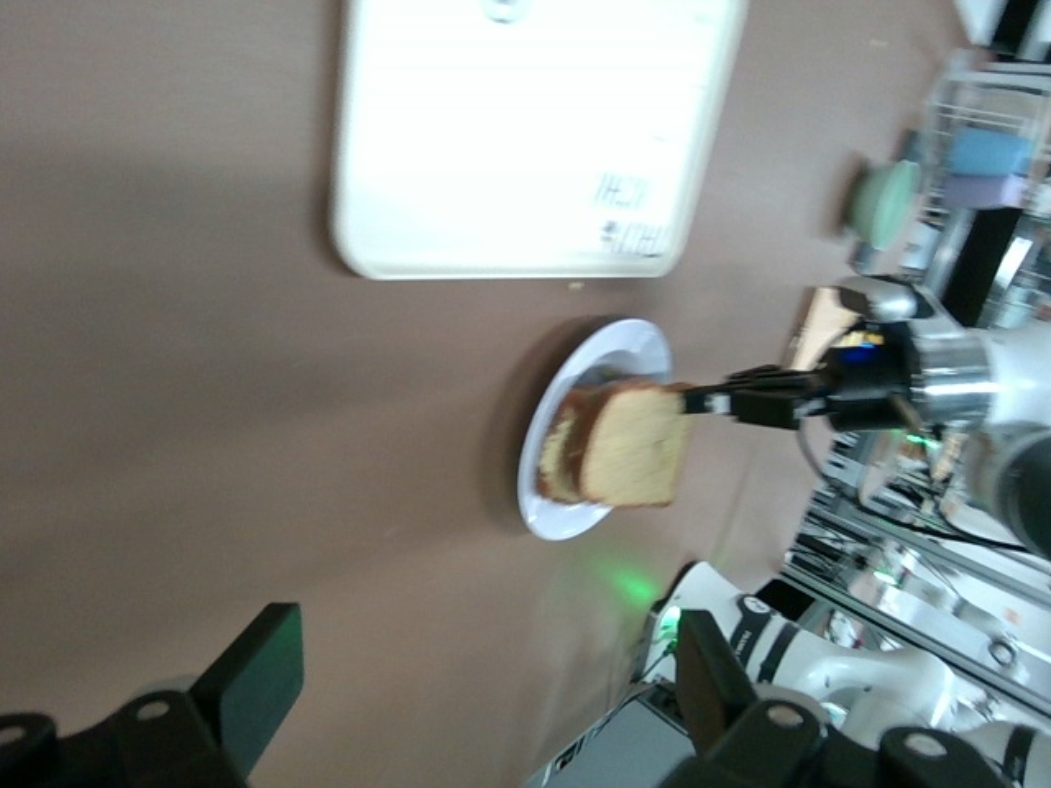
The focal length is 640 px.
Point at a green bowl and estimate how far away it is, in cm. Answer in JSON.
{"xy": [881, 201], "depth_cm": 94.7}
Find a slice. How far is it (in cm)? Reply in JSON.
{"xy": [629, 442], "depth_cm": 55.0}
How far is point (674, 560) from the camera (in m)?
0.98
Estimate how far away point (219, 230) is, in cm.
30.8
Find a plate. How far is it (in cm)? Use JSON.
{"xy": [621, 348], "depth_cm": 57.9}
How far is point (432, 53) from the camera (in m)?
0.35
